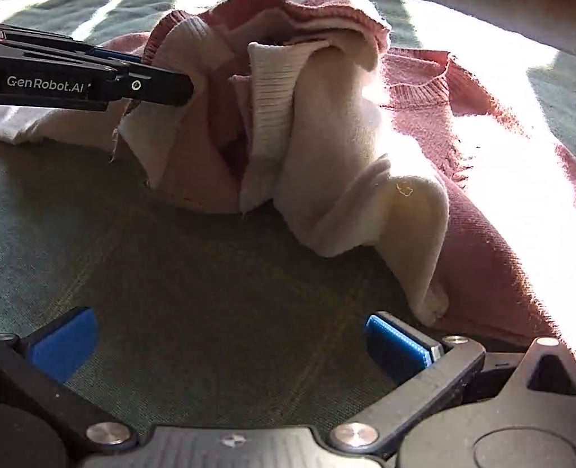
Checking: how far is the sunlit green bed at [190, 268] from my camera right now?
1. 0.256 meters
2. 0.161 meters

1

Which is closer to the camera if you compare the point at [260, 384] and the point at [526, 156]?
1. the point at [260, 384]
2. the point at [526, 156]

1

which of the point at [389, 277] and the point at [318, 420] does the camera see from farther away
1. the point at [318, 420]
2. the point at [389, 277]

2

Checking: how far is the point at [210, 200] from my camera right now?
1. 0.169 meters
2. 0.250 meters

2

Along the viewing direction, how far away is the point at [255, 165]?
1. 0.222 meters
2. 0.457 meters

1

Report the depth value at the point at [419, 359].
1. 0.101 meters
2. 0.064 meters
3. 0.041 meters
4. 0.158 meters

1

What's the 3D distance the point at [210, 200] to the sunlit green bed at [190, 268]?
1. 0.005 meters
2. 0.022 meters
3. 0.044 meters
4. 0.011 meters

3

